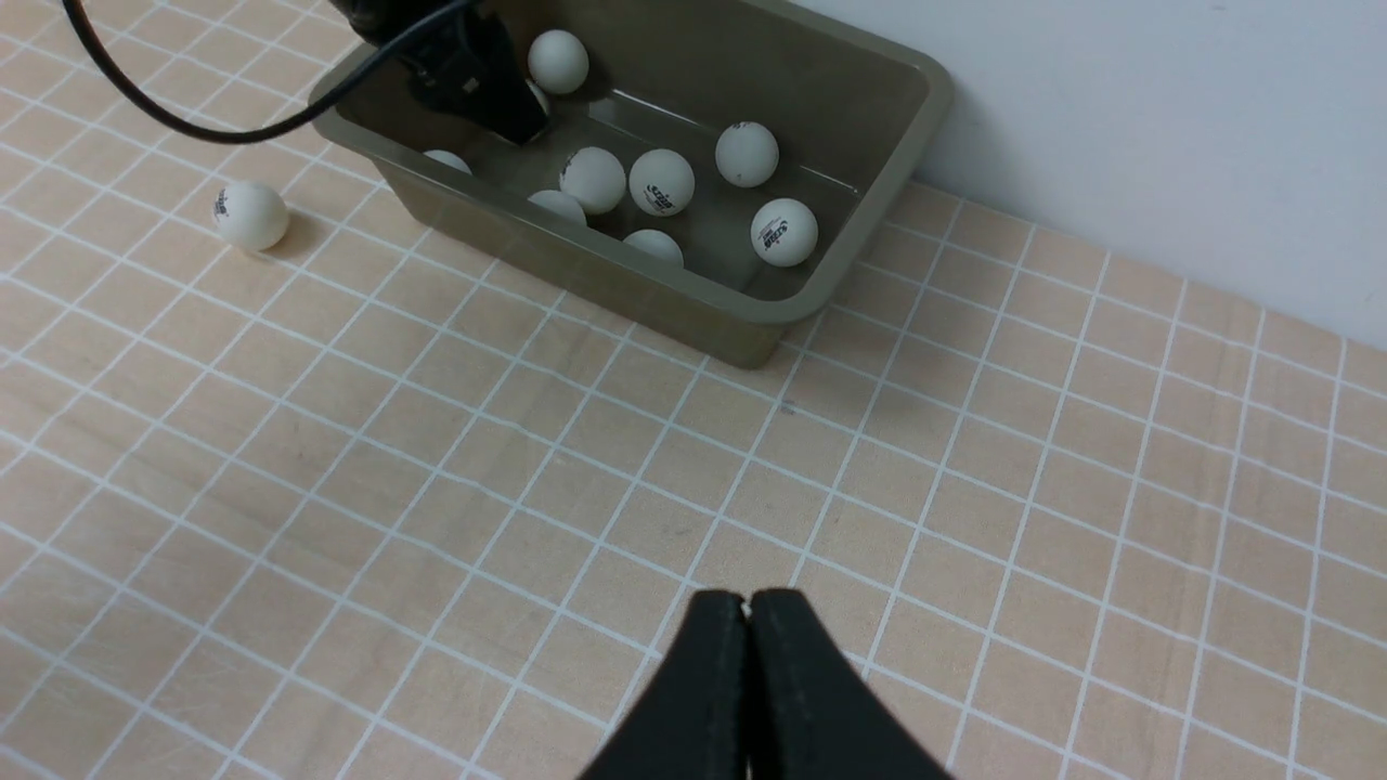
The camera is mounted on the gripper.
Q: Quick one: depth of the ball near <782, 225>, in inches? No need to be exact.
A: The ball near <782, 225> sits about 22in away.
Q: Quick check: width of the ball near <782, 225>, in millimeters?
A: Around 38mm across.
